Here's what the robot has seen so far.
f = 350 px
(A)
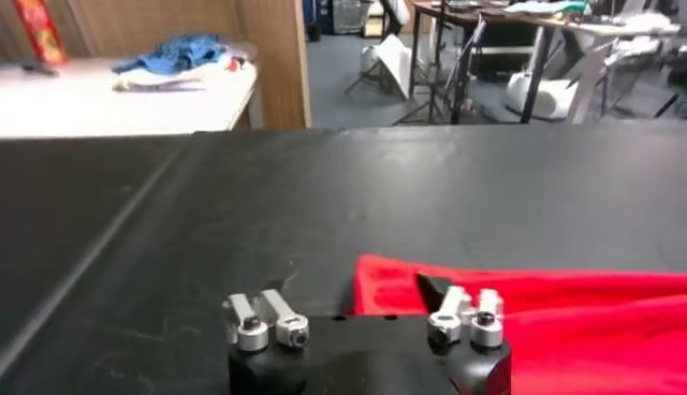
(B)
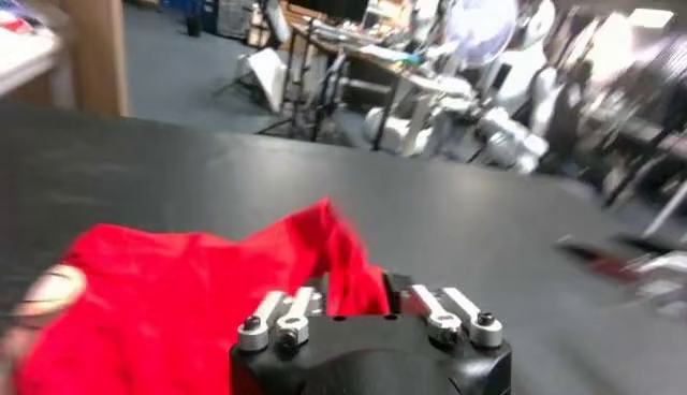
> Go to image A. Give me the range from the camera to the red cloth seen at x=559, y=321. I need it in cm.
22.7
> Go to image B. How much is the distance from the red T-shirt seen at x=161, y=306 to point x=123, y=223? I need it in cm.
14.3
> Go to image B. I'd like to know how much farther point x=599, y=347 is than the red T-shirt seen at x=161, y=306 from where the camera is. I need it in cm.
13.1
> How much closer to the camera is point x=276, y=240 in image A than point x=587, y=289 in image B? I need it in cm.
12.4
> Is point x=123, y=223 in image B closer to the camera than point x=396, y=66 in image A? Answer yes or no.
yes
